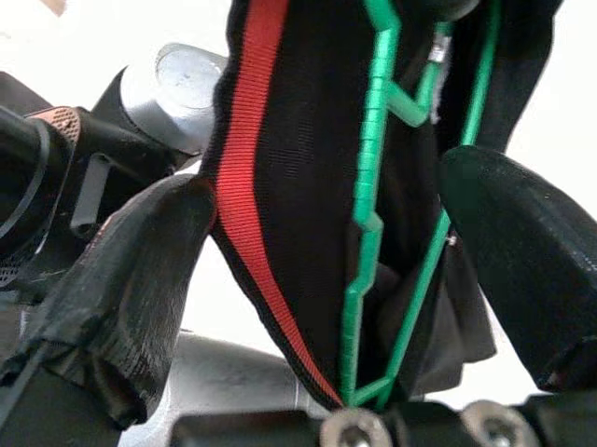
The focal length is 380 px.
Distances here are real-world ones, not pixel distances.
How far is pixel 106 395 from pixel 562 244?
8.0cm

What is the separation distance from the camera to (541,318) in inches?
2.59

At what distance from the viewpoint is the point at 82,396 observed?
0.063m

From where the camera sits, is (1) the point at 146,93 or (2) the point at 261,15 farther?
(1) the point at 146,93

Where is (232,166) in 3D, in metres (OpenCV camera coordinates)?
(-0.018, -0.014, 0.102)

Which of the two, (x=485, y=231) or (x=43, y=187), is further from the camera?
(x=43, y=187)

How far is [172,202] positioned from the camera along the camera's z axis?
0.255 feet

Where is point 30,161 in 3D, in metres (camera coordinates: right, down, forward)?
(-0.106, -0.023, 0.148)

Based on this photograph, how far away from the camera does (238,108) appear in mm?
100

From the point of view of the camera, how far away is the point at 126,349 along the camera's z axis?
61 millimetres

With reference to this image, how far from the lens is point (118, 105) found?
0.230 m

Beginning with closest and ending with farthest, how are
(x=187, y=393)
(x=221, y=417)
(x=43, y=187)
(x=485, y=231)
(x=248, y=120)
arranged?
(x=221, y=417) → (x=485, y=231) → (x=248, y=120) → (x=43, y=187) → (x=187, y=393)

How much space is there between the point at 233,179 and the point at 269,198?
0.012 metres

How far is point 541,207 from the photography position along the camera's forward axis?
6.7 centimetres

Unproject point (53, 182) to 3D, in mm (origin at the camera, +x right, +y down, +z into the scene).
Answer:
(-99, -15, 151)

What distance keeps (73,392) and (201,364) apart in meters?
0.161

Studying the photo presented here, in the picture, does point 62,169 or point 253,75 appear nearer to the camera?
point 253,75

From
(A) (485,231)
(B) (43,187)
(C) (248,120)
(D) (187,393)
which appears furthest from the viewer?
(D) (187,393)

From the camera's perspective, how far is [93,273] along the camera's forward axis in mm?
61

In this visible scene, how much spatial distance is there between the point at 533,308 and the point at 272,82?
0.258ft

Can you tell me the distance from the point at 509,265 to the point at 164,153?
21.2 cm

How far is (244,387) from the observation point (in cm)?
22.1

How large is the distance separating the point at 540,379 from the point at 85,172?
0.579 feet
